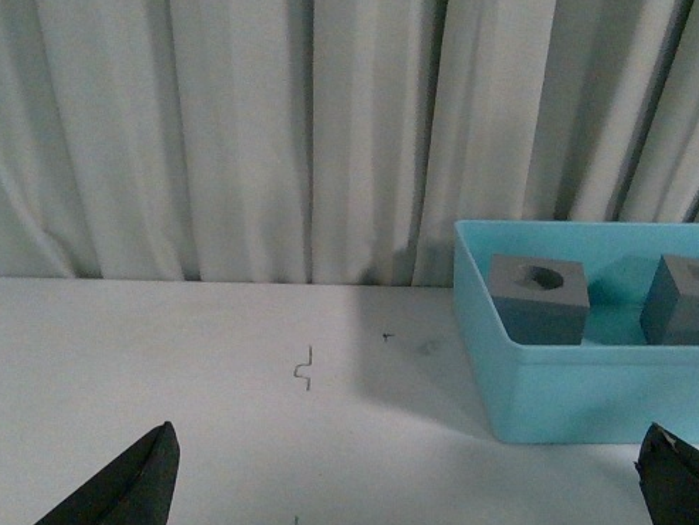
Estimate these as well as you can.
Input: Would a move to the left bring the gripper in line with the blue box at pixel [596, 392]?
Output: no
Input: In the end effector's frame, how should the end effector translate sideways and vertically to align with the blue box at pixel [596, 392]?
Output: 18.0 centimetres to the right and 19.4 centimetres down
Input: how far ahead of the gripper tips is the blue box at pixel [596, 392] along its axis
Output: roughly 25.8 centimetres
